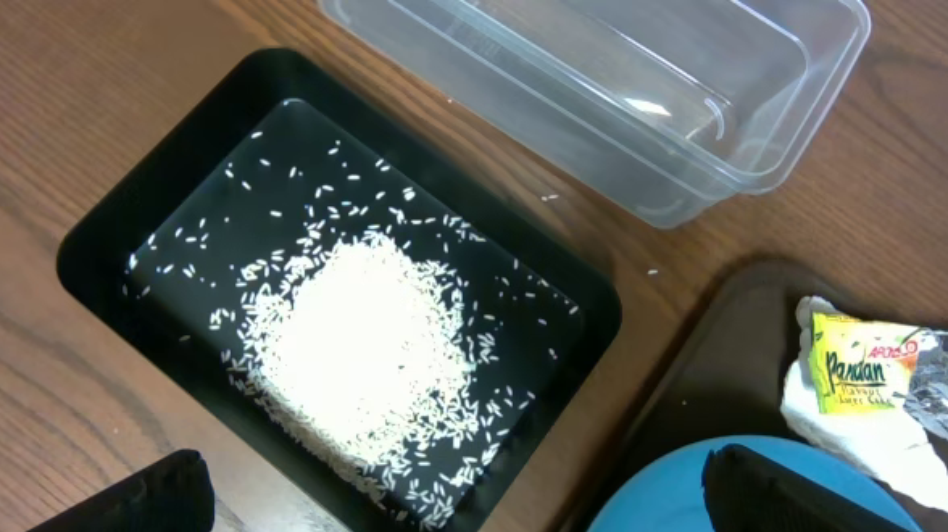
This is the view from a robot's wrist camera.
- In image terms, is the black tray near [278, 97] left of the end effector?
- Yes.
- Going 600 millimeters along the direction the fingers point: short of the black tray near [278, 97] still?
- No.
